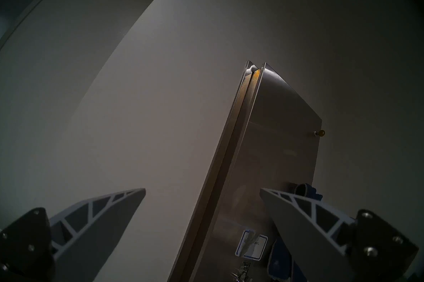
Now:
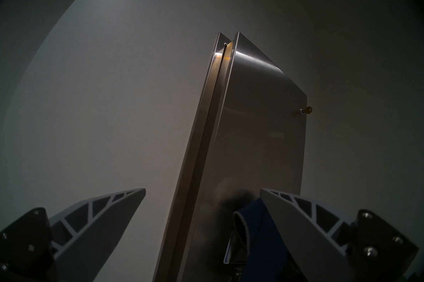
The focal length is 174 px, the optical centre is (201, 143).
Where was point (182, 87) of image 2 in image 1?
[215, 104]
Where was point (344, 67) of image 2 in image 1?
[360, 95]
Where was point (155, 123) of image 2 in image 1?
[191, 132]
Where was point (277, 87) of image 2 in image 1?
[295, 110]
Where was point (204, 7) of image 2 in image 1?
[238, 36]
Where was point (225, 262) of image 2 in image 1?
[236, 254]
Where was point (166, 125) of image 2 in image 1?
[199, 134]
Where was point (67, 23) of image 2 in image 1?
[128, 42]
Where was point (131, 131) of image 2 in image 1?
[173, 137]
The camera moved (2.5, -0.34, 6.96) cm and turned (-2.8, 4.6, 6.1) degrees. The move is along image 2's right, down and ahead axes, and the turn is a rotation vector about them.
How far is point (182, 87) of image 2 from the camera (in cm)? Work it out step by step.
Same point in image 1: (215, 104)
Lens distortion: small
With the camera's turn undone = (215, 104) rotated by (2.8, -4.6, -6.1) degrees = (196, 95)
Disparity in x = 196 - 182 = 14 px
Pixels from centre = 196 - 201 = -5 px
Depth = (focal length * move right - pixels from centre * move ahead) / disparity = (174 * 2.5 - (-5) * 6.96) / 14 = (435 - (-34.8)) / 14 = 469.8 / 14 = 33.6 cm
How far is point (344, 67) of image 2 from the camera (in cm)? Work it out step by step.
Same point in image 1: (360, 95)
Lens distortion: too large to triangulate
Depth ≈ 59.7 cm
